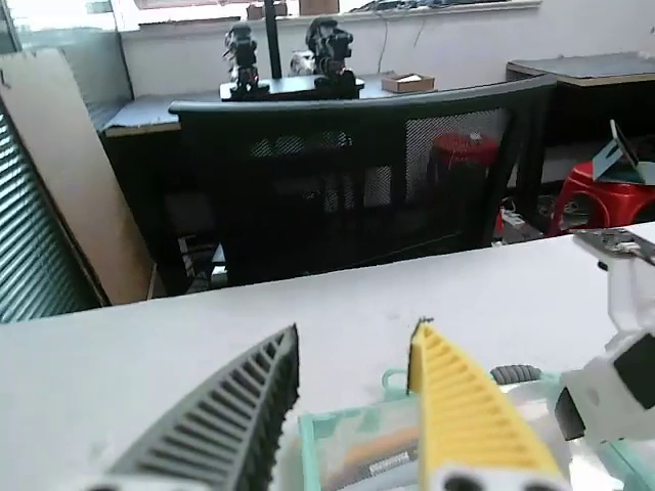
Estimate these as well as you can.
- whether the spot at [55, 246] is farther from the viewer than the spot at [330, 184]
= yep
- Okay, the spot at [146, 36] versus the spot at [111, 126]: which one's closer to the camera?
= spot at [111, 126]
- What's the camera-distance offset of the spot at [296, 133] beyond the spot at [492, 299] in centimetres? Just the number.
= 9.1
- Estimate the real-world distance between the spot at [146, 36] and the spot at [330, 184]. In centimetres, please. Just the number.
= 156.7
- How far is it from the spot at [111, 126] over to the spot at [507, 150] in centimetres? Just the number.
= 124.0
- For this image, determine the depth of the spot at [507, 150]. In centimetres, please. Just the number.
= 63.8
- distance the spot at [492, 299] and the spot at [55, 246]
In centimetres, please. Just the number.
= 94.0
